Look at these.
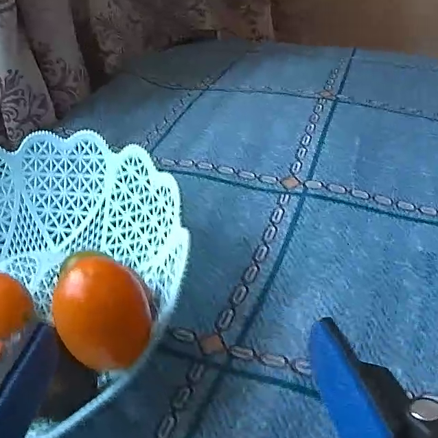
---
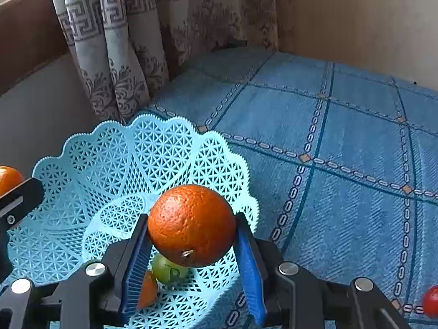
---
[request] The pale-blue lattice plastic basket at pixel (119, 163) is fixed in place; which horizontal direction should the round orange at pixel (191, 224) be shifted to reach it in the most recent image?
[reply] left
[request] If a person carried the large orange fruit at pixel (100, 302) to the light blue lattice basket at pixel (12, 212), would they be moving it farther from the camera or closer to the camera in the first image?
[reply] farther
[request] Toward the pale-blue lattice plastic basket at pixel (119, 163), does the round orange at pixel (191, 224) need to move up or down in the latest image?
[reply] up
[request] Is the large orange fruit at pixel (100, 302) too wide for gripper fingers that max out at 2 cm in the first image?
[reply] yes
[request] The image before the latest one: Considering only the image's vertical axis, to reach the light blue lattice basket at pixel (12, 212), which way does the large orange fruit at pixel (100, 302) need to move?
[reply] up
